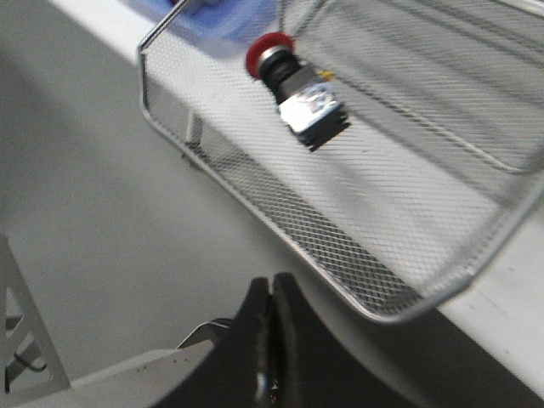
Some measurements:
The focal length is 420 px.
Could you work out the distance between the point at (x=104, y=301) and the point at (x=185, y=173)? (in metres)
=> I get 0.459m.
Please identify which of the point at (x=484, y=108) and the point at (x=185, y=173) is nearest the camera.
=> Looks like the point at (x=484, y=108).
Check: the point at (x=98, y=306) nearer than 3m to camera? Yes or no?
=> Yes
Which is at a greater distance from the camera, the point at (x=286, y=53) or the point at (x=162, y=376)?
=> That would be the point at (x=162, y=376).
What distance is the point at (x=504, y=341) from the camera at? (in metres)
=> The depth is 0.274m.
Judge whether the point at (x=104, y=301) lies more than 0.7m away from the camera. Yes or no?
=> Yes
